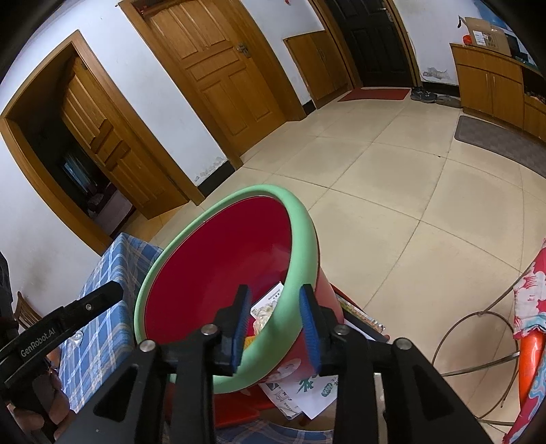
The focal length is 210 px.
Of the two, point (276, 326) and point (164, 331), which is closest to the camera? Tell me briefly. That's point (276, 326).
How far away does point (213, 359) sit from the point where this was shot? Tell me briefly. It's roughly 66 mm from the lens.
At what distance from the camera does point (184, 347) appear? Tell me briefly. About 67 mm from the camera.
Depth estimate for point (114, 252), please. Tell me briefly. It's about 362 mm away.
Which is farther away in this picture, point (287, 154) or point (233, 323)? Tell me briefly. Looks like point (287, 154).
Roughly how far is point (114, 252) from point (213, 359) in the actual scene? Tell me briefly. That's roughly 441 mm.
